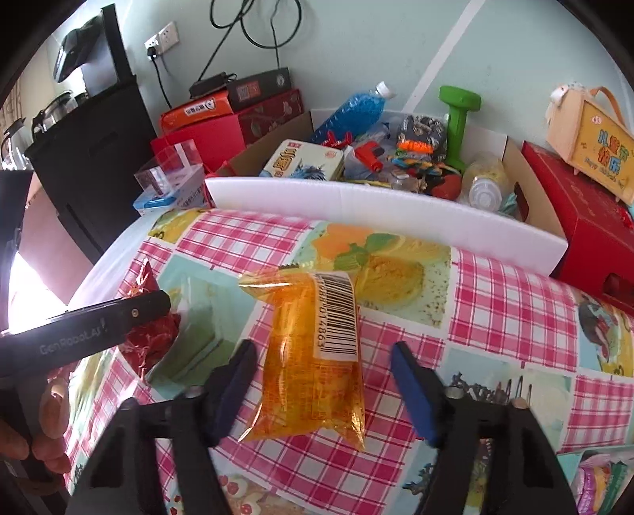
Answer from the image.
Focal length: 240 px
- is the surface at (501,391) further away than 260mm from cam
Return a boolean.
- False
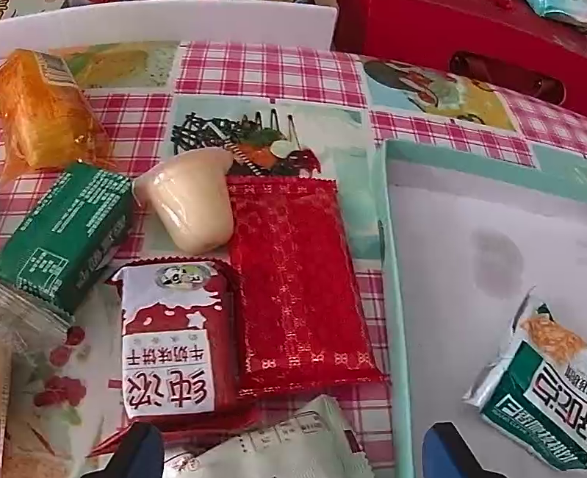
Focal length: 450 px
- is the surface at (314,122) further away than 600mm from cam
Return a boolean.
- False
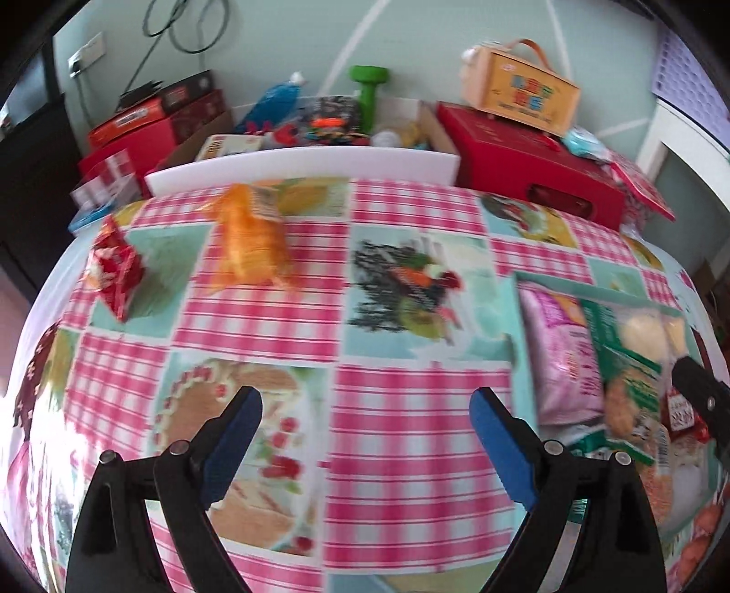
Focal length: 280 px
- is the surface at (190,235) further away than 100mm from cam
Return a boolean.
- True
